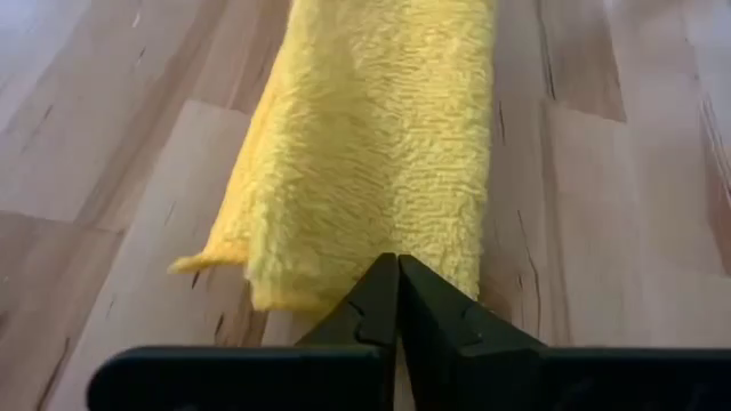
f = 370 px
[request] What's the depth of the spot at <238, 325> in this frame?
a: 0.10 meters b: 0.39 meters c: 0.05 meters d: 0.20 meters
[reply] a: 0.10 meters
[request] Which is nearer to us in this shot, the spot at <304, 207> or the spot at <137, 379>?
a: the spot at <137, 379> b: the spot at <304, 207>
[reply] a: the spot at <137, 379>
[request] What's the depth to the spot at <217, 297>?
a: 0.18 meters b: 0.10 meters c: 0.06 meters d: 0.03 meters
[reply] b: 0.10 meters
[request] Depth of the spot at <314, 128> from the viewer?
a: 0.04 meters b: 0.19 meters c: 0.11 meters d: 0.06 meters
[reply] c: 0.11 meters
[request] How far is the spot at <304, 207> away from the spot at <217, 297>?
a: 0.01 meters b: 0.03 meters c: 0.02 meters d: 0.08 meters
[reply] b: 0.03 meters
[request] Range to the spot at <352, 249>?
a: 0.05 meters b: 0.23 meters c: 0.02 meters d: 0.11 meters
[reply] d: 0.11 meters
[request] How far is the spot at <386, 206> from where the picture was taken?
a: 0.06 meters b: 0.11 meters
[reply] b: 0.11 meters
